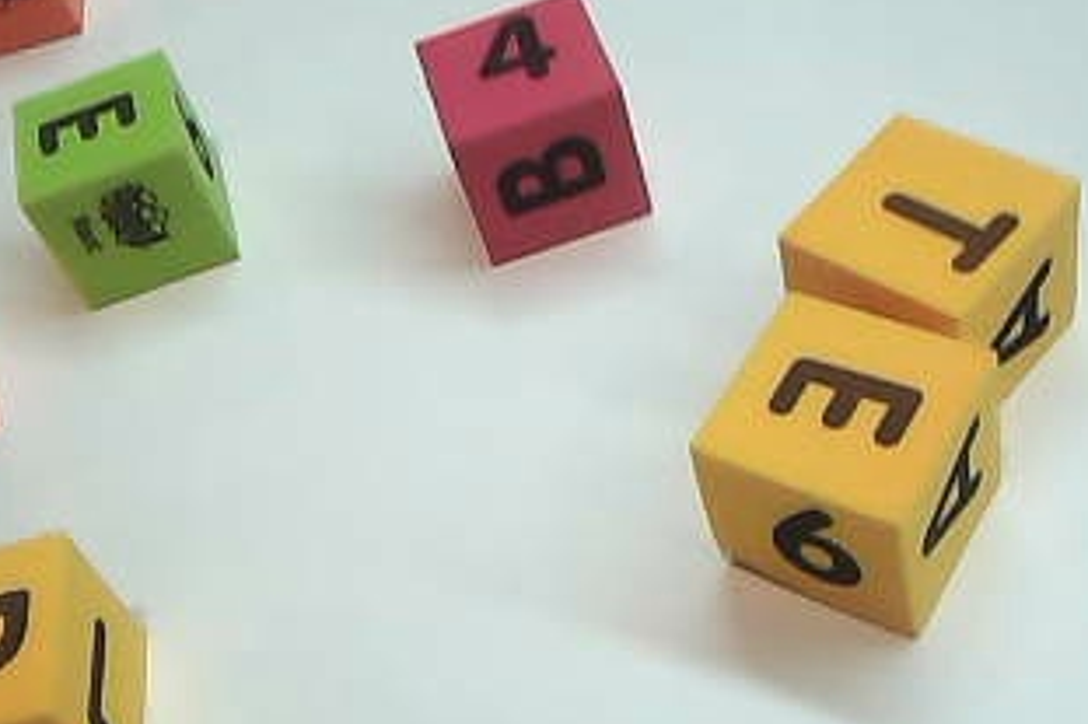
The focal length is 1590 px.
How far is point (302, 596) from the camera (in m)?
0.412
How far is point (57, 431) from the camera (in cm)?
47.3
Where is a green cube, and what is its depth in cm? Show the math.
Location: (120, 176)
Opposite edges: (83, 82), (157, 285)
Apparent size = √((157 - 83)² + (285 - 82)²) = 216 px
Actual size ≈ 6.7 cm
Distance from the camera = focal length · actual size / apparent size = 1590 · 6.7 / 216 = 49.3 cm
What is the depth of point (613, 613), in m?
0.386
